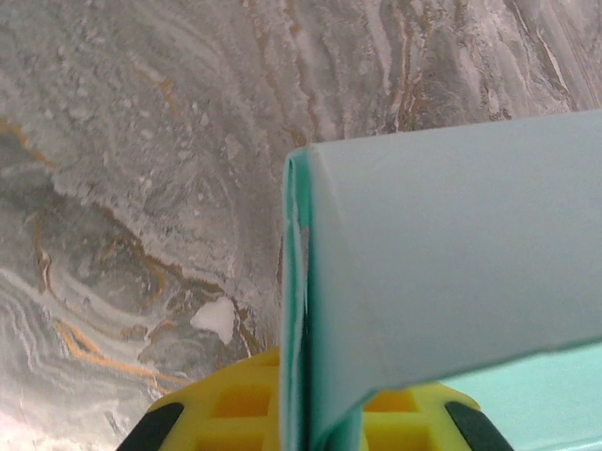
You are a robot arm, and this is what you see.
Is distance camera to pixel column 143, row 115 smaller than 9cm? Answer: Nope
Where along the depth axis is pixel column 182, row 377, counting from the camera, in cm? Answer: 15.7cm.
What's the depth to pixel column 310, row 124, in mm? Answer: The camera is 181mm from pixel column 310, row 124.
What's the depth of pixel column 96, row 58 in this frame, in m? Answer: 0.131m or so.
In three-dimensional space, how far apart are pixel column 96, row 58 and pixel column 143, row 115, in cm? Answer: Roughly 2.4cm.
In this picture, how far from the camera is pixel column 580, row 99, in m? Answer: Roughly 0.329m.
